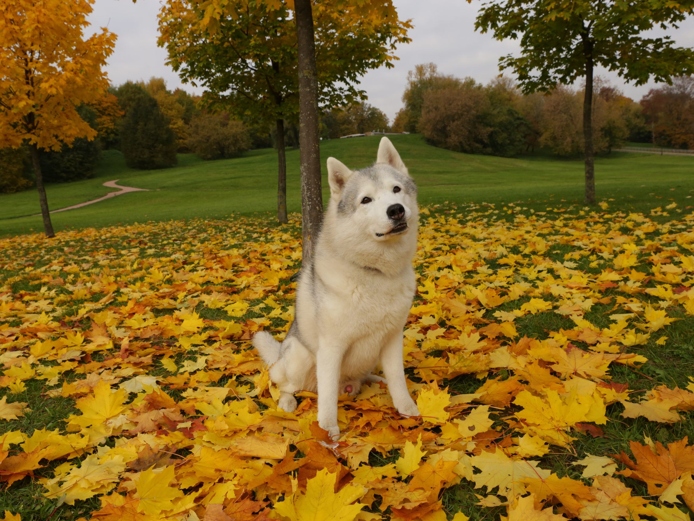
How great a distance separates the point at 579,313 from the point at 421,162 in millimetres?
43761

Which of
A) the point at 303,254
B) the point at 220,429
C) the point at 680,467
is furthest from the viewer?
the point at 303,254

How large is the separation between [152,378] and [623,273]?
500cm

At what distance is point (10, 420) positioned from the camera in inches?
109

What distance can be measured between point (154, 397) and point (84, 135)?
14.7 metres

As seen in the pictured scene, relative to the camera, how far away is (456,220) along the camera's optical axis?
416 inches

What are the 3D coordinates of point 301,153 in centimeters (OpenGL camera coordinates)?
(-69, 159, -602)

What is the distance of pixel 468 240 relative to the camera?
7856 millimetres

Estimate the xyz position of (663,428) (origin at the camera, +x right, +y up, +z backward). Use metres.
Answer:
(1.71, -0.90, -2.18)

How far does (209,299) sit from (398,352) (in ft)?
10.2

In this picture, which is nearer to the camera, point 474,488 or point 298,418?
point 474,488

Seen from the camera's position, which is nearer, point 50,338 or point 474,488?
point 474,488

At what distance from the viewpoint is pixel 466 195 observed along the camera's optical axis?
18340mm

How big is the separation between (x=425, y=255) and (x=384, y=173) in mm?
4281

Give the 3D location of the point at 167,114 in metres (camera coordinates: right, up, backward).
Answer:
(-30.97, 25.22, -69.35)

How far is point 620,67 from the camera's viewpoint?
38.2ft

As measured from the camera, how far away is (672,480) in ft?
5.79

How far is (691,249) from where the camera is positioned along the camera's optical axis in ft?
18.3

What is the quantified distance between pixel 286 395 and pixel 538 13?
12.7 metres

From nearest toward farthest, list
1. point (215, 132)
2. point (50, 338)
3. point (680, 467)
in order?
1. point (680, 467)
2. point (50, 338)
3. point (215, 132)

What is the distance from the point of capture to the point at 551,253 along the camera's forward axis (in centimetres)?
621

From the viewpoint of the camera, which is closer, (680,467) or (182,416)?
(680,467)

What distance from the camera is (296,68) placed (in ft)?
40.9
